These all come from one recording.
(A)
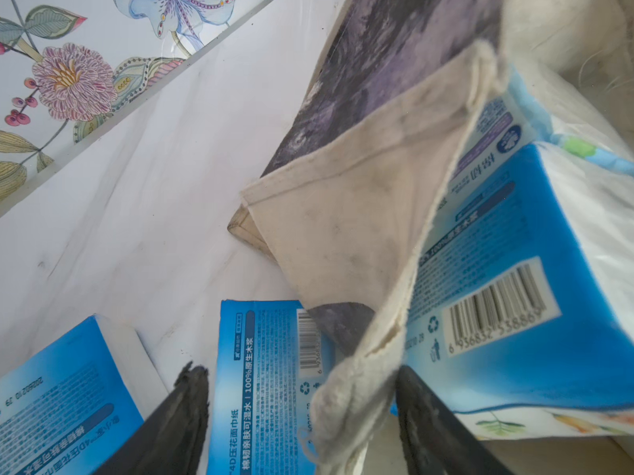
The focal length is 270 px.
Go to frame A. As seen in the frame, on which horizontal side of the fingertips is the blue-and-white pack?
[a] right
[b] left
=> b
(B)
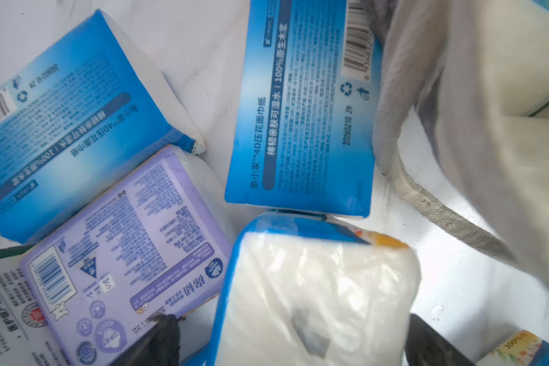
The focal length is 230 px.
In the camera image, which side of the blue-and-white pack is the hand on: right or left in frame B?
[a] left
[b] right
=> b
